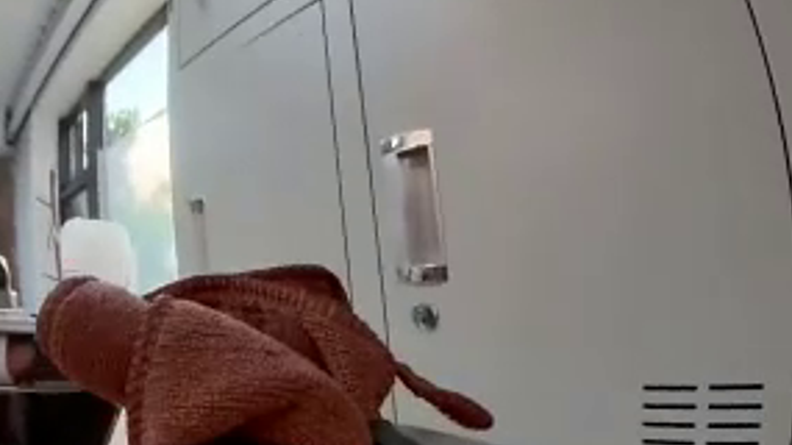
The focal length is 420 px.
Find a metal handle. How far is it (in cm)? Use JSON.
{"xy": [407, 151], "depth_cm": 29.8}
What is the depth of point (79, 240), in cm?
134.7
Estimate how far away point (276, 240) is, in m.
0.39
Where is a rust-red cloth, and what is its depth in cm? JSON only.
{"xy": [265, 360], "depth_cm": 9.6}
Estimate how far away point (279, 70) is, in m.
0.39
